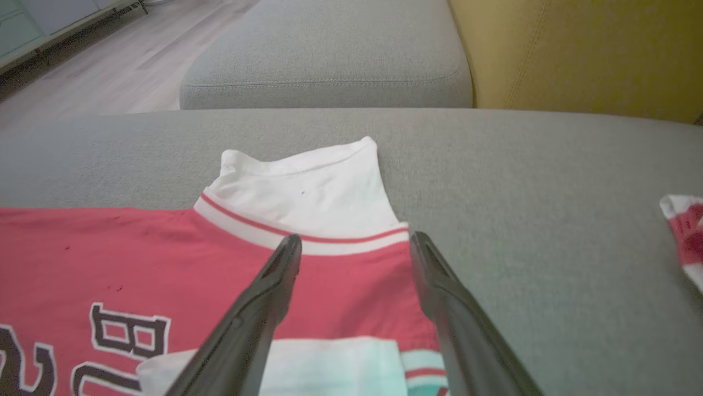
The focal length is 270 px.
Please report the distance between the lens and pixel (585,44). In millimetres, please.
312 millimetres
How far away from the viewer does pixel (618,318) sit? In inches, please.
5.7 inches
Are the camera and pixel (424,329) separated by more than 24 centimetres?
No
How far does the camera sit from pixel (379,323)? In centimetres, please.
14.6 centimetres
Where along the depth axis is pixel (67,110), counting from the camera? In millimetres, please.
1256 millimetres
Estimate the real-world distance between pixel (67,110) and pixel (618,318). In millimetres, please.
1993 millimetres
